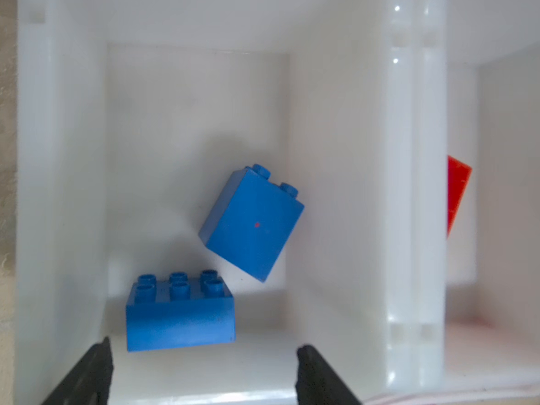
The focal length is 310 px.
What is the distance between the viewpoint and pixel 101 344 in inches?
3.32

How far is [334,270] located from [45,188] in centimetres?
10.8

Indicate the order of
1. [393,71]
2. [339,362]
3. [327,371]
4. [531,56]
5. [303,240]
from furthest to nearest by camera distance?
1. [531,56]
2. [303,240]
3. [339,362]
4. [393,71]
5. [327,371]

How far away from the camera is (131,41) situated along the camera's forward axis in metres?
0.145

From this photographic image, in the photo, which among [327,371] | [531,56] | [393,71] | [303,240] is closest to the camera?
[327,371]

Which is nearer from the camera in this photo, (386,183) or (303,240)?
(386,183)

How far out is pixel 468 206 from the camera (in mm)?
210

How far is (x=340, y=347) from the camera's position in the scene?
133 mm

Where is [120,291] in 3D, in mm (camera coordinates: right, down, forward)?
(-79, 44, 151)

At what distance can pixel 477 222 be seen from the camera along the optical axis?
212mm

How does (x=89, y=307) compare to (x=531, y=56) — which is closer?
(x=89, y=307)

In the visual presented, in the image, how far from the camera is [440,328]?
0.113 m

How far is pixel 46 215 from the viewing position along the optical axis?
76 millimetres

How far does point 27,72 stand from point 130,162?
0.078 metres

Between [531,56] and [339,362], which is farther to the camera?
[531,56]

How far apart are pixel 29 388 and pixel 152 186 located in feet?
0.316

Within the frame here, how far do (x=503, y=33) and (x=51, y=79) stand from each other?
0.657 ft

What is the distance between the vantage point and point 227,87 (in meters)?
0.163

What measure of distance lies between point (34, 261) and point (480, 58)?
0.235 metres

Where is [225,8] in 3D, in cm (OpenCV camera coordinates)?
(-2.0, -7.8, 12.8)

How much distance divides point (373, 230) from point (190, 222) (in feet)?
0.299

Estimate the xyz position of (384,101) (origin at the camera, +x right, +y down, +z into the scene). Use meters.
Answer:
(0.035, -0.030, 0.107)

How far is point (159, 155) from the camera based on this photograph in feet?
0.505
